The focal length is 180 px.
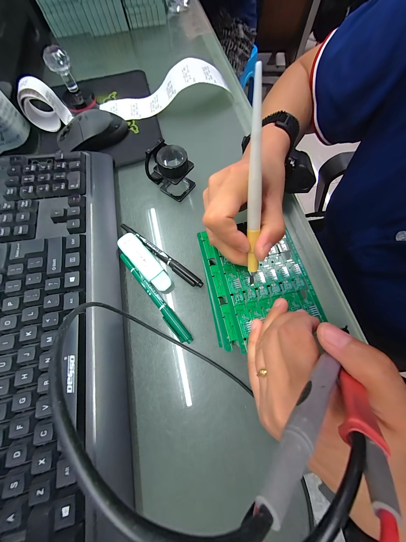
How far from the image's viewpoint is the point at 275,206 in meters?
0.151

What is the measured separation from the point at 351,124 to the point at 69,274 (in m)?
0.381

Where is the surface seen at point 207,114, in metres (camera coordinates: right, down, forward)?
(0.008, -0.290, 0.328)

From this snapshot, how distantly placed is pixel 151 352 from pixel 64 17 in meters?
0.747

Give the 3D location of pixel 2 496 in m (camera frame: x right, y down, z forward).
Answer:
(-0.155, 0.174, 0.136)

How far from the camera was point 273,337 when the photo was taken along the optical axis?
0.427 feet

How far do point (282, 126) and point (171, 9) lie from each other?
556mm

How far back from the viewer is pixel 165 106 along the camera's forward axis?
311mm

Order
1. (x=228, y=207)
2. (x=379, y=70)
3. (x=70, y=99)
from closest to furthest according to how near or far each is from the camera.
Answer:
(x=228, y=207)
(x=379, y=70)
(x=70, y=99)

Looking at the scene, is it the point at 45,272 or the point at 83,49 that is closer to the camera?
the point at 45,272

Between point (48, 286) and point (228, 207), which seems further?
point (48, 286)

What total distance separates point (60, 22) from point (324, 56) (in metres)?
0.605

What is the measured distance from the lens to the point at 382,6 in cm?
17.1

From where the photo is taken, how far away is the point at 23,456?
14.5 cm

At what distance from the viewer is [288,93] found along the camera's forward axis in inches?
9.71

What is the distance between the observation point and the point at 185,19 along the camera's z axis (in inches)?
17.02

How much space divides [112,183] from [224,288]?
24.3cm

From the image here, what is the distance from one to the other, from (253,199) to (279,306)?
0.097 metres

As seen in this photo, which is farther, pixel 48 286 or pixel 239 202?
pixel 48 286

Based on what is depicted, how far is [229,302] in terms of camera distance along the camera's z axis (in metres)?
0.178

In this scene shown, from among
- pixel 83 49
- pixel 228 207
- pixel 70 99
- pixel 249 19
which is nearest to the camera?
pixel 228 207

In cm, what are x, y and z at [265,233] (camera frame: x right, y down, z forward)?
(5.1, -3.0, 14.3)

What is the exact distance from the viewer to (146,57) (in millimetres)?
460
